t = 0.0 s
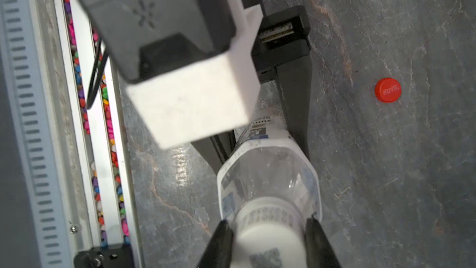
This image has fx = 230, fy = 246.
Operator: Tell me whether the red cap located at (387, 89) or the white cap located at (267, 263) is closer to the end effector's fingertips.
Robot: the white cap
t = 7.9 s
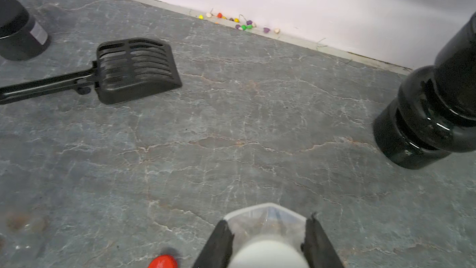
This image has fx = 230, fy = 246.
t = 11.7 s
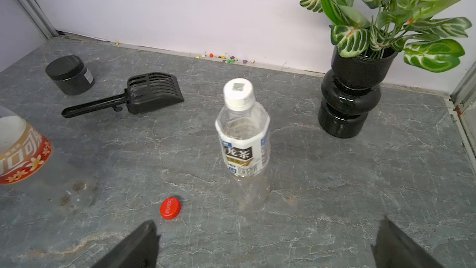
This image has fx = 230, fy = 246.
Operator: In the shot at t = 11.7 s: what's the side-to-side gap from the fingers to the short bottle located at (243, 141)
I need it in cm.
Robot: 2.4cm to the left
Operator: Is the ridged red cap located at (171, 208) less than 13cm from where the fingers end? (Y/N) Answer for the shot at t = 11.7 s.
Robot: N
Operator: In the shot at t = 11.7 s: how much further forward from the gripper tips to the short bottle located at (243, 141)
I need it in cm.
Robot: 13.6cm
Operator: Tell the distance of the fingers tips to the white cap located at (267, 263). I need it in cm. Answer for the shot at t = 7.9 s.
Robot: 2.9cm
